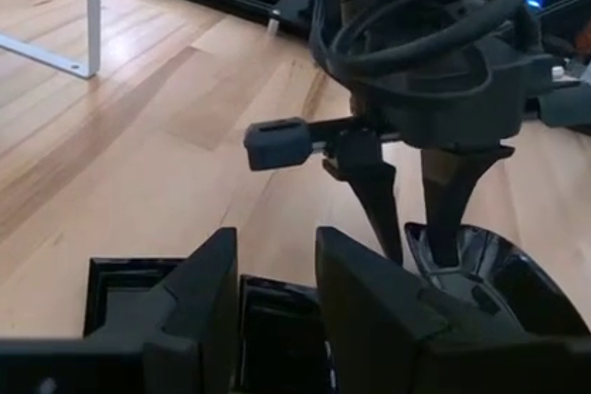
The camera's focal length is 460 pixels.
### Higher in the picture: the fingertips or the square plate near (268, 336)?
In the picture, the fingertips appear higher than the square plate near (268, 336).

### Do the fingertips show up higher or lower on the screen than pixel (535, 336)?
In the image, the fingertips appear higher than pixel (535, 336).

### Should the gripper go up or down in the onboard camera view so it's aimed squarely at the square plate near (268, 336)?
Head down to aim at the square plate near (268, 336).

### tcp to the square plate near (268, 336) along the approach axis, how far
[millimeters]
86mm or so.

